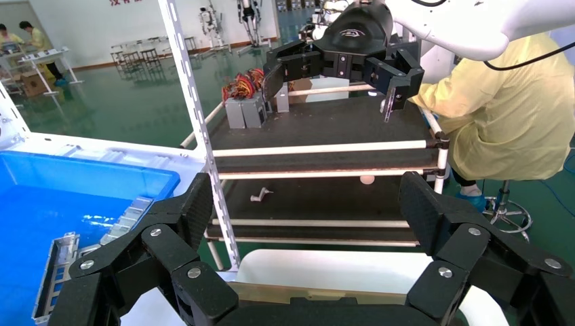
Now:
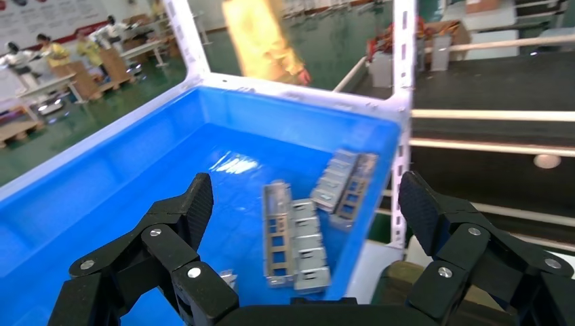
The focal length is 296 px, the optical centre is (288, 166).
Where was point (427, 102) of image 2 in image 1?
[270, 141]
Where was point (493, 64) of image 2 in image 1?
[322, 106]
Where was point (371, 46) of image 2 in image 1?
[224, 93]
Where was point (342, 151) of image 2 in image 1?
[141, 198]
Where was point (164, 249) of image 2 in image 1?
on the gripper
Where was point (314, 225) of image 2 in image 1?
hidden
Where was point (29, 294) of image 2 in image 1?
out of view
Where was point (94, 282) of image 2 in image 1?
on the gripper
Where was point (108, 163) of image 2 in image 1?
out of view
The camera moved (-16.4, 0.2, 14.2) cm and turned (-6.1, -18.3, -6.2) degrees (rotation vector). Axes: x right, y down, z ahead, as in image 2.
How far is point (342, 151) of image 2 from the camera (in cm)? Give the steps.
In image 1: (141, 198)
Lens distortion: small
Without the rotation = (141, 198) rotated by (6.1, 18.3, 6.2) degrees = (245, 155)
Disparity in x = 245 - 342 = -97 px
Pixels from centre = 245 - 288 = -43 px
Depth = (focal length × move right - pixels from centre × move ahead) / disparity = (296 × (-16.4) - (-43) × 14.2) / (-97) = (-4854.4 - (-610.6)) / (-97) = -4243.8 / (-97) = 43.8 cm
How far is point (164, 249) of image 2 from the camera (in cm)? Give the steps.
In image 1: it moves with the camera, so can't triangulate
Depth ≈ 9.6 cm
